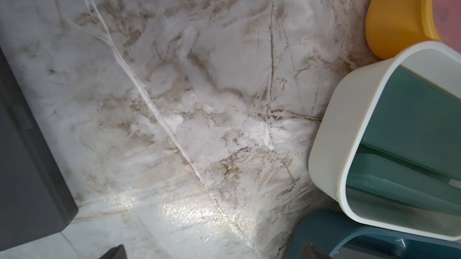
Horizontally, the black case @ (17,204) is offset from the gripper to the left.
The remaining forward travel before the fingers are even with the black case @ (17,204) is 0.054 m.
